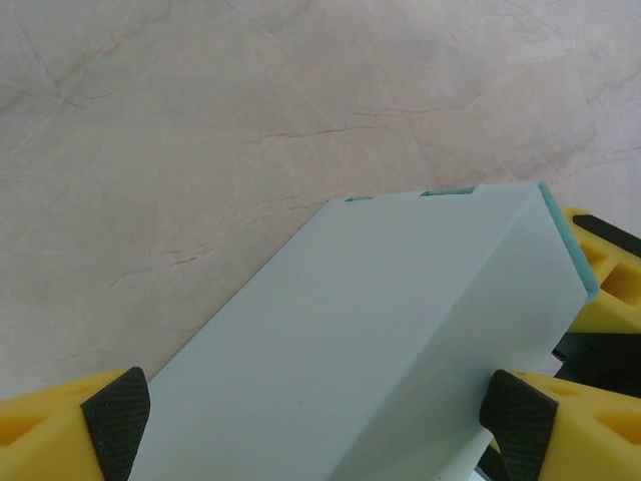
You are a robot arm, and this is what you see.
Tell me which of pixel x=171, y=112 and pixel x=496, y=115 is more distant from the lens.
Pixel x=496, y=115
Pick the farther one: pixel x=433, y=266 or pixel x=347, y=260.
Pixel x=347, y=260
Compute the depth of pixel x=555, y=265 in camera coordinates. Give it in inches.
4 inches
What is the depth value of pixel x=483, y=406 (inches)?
4 inches
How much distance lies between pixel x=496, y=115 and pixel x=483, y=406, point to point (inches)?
7 inches
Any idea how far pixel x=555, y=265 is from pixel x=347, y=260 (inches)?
2 inches
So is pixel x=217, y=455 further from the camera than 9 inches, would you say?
No
